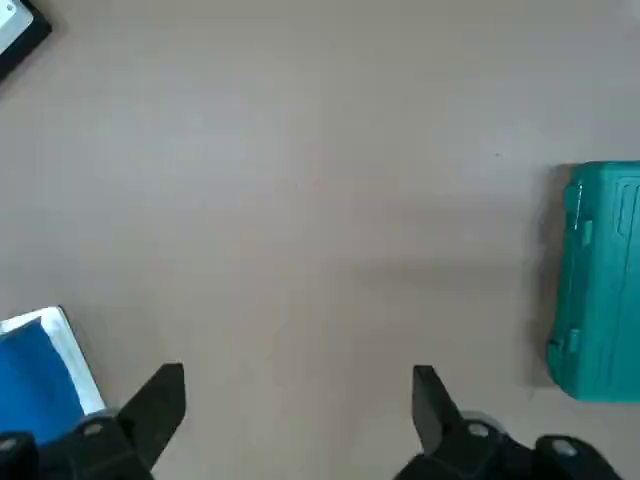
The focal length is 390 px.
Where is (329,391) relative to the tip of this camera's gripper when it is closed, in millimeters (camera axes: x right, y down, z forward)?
(21, 188, 478)

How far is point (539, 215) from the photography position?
57.7cm

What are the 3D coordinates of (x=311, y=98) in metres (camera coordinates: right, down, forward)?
(-0.015, -0.210, 0.553)

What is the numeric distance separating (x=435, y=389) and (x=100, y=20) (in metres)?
0.648

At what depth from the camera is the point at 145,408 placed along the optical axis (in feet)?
0.365

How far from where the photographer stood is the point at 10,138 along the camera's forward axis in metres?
0.564

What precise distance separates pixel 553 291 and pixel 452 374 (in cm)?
20.3

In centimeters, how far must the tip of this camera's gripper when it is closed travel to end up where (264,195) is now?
44.7

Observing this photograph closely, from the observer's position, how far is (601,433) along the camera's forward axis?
0.645 meters

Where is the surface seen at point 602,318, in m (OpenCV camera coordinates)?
(0.388, 0.101, 0.531)

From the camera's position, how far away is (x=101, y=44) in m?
0.541

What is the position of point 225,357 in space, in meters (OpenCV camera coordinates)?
(-0.155, 0.181, 0.625)

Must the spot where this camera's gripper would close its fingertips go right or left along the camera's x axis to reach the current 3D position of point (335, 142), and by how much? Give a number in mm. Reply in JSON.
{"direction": "right", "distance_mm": 28}

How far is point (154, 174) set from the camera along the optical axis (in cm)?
57.3

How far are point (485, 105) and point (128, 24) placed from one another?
51.6 centimetres

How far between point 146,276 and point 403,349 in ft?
1.376

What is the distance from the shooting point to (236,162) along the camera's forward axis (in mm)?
570

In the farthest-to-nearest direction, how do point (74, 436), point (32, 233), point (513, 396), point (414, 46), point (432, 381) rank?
point (513, 396) → point (32, 233) → point (414, 46) → point (432, 381) → point (74, 436)

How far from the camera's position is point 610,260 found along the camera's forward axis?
20.32 inches

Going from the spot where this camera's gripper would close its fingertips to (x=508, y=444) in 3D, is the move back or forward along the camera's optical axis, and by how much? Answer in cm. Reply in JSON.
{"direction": "back", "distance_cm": 6.1}

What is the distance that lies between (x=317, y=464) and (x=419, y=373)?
614mm

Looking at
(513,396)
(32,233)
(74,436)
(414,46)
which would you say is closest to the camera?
(74,436)

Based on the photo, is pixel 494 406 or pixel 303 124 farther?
pixel 494 406

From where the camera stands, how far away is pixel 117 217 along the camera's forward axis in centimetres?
58.5

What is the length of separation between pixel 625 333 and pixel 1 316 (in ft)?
3.064

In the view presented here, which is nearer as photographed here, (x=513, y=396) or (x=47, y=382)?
(x=47, y=382)
